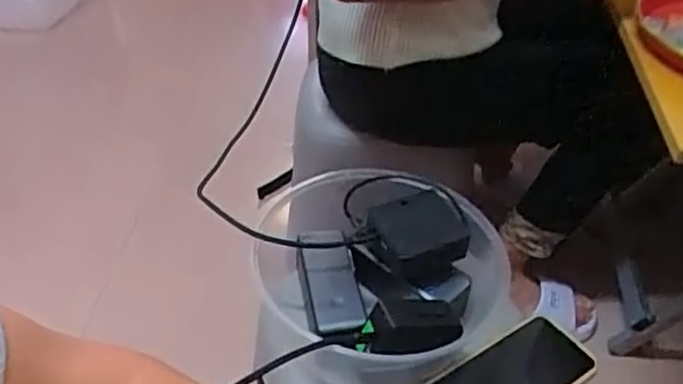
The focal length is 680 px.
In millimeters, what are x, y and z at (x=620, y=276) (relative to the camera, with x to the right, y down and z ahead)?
(445, 136, 1087)

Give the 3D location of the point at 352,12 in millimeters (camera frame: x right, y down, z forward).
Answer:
(13, -206, 785)

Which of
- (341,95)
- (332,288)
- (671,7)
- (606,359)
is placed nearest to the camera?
(332,288)

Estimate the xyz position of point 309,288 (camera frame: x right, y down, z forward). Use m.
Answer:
(-0.029, 0.088, 0.623)

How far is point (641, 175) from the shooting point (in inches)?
41.54

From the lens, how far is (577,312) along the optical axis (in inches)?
41.51

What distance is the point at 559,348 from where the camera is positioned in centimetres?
65.6

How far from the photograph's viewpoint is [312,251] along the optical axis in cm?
63.7

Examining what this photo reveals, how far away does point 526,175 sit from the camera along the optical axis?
1.192 metres

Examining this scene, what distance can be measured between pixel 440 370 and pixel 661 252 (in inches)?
23.56

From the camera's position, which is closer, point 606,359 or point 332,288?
point 332,288

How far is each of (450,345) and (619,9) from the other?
0.517 meters

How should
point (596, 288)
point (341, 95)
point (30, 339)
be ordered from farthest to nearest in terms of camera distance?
1. point (596, 288)
2. point (341, 95)
3. point (30, 339)

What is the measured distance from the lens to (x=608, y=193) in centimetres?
106.7

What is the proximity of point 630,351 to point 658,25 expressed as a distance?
50.1 centimetres

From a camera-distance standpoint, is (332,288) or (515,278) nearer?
(332,288)

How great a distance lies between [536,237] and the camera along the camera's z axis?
0.987 metres

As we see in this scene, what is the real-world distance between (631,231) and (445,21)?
0.511 m

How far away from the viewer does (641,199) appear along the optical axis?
3.471 feet

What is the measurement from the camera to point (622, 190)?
42.01 inches

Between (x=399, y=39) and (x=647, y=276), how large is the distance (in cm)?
57.1

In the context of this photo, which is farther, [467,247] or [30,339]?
[467,247]

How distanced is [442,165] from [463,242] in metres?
0.438
